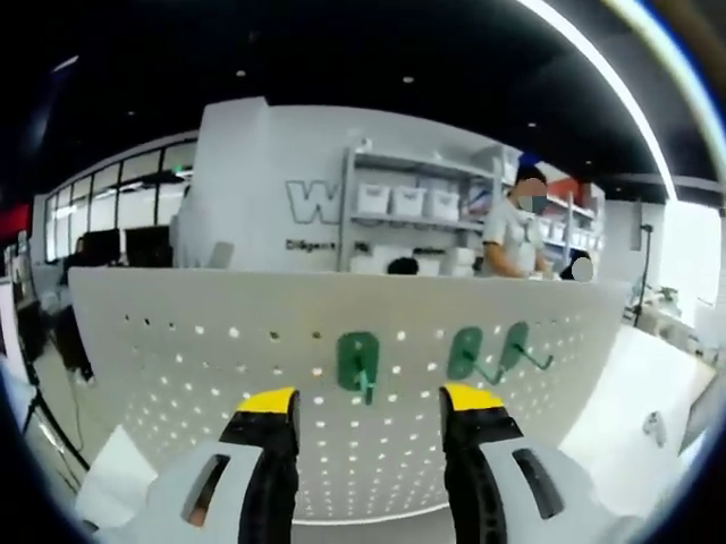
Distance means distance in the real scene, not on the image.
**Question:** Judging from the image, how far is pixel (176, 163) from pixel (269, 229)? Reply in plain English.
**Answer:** The 3D distance between pixel (176, 163) and pixel (269, 229) comes to 6.6 feet.

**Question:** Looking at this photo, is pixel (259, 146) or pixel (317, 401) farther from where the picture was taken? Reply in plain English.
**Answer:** Of pixel (259, 146) and pixel (317, 401), the one farther from the camera is pixel (259, 146).

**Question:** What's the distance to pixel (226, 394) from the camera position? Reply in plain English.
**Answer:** The camera is separated from pixel (226, 394) by 0.5 feet.

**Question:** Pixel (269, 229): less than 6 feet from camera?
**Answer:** No.

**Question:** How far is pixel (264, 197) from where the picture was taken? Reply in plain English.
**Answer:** In this image, the depth of pixel (264, 197) is roughly 7.6 feet.

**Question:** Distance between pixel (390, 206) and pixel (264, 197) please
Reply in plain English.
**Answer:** distance from pixel (390, 206) to pixel (264, 197) is roughly 4.4 feet

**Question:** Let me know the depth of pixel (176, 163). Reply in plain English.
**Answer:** From where the picture was taken, pixel (176, 163) is about 7.7 feet away.

